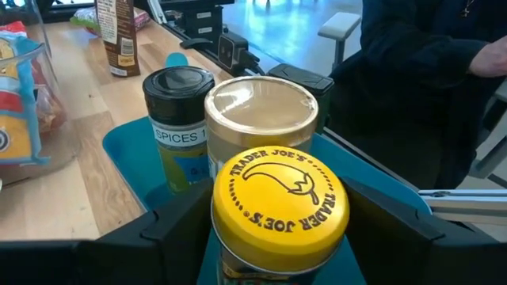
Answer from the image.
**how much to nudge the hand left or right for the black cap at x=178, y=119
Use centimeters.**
Something like 5.6 centimeters to the left.

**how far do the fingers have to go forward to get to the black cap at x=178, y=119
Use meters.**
About 0.053 meters, forward only.

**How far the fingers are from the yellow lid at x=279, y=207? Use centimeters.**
3.0 centimeters from the fingertips.

